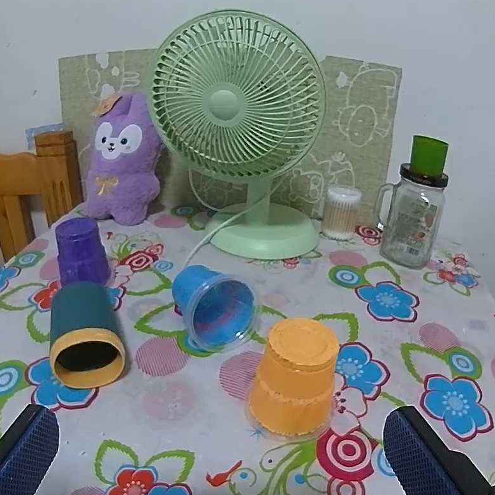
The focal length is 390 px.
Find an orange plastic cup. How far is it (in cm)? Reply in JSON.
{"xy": [292, 388], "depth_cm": 27.0}
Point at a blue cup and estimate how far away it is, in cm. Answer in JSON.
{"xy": [231, 299], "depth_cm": 41.4}
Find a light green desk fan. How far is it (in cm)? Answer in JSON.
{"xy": [235, 92], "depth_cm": 38.6}
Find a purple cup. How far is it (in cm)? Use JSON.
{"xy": [80, 247], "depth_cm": 43.2}
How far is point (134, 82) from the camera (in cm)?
59.9
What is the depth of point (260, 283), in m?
0.49
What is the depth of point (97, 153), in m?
0.59
